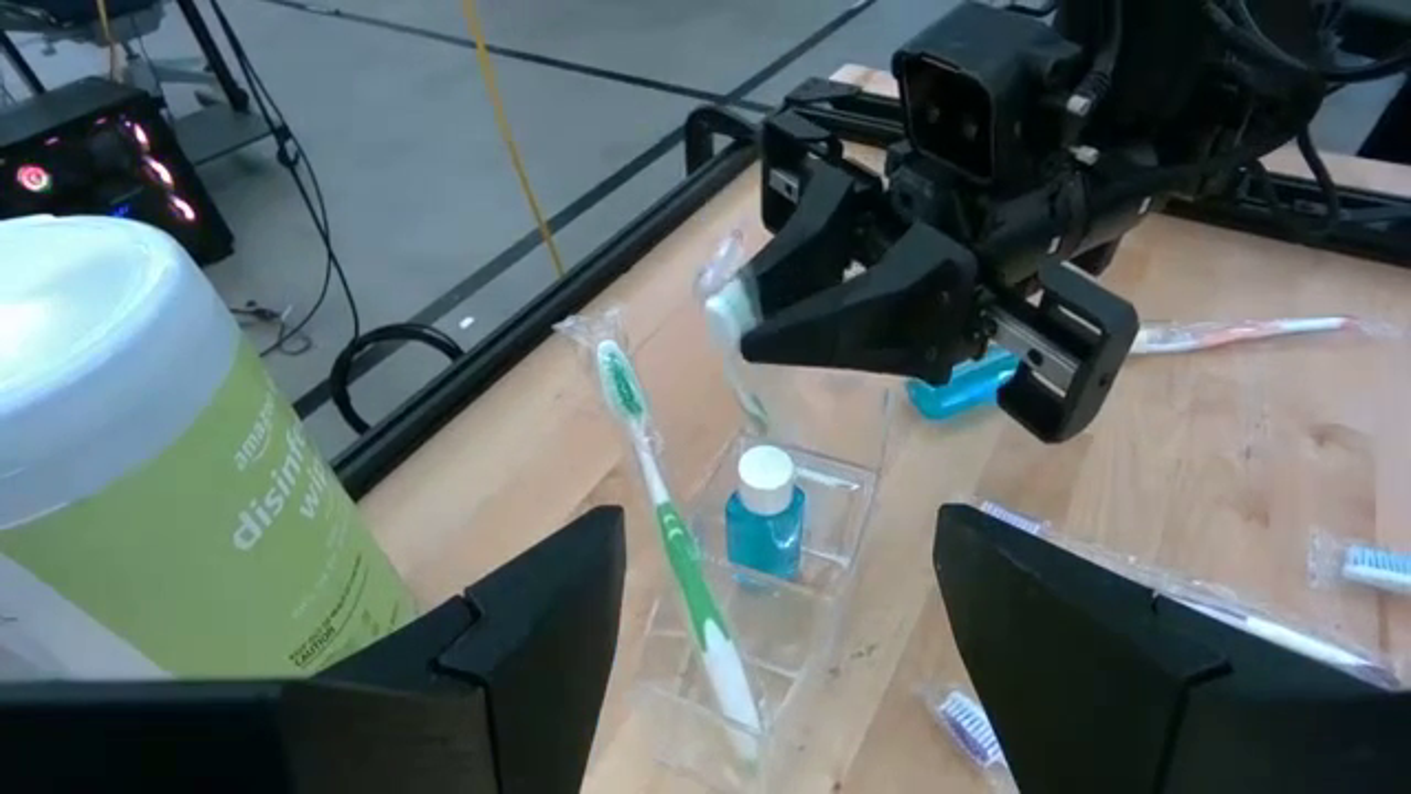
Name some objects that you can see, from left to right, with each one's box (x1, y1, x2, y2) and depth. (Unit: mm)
- disinfecting wipes canister: [0, 216, 414, 679], 203 mm
- black power supply box: [0, 77, 234, 265], 1839 mm
- clear plastic organizer: [637, 434, 877, 792], 342 mm
- small blue liquid bottle: [725, 446, 805, 580], 316 mm

